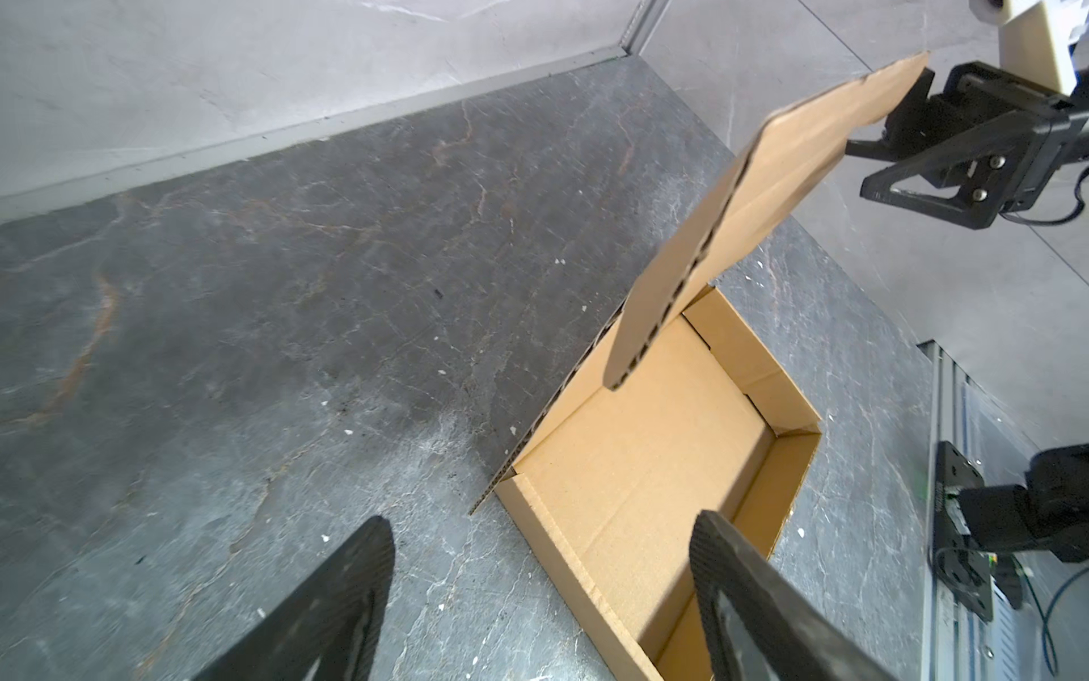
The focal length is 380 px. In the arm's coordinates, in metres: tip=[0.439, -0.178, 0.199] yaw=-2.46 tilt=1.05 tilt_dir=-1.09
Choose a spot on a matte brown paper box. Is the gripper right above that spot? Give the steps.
Matte brown paper box: pixel (675, 427)
Going straight down, the gripper lands at: (441, 562)
Gap right in the picture ≈ 0.204 m
Gap up in the picture ≈ 0.104 m
Picture right, in the arm's axes = (cos(yaw), sin(yaw)) = (cos(-2.46), sin(-2.46)) = (-0.777, -0.630)
Picture up, in the arm's axes = (-sin(yaw), cos(yaw)) = (0.630, -0.777)
Move = gap right × picture right + gap up × picture up = 0.204 × (-0.777, -0.630) + 0.104 × (0.630, -0.777) = (-0.093, -0.209) m
Target = tip + move = (0.439, -0.178) + (-0.093, -0.209) = (0.346, -0.387) m
Distance to move = √((-0.093)² + (-0.209)²) = 0.229 m
Lined up (within 0.02 m)? 0.229 ≥ 0.02, so no
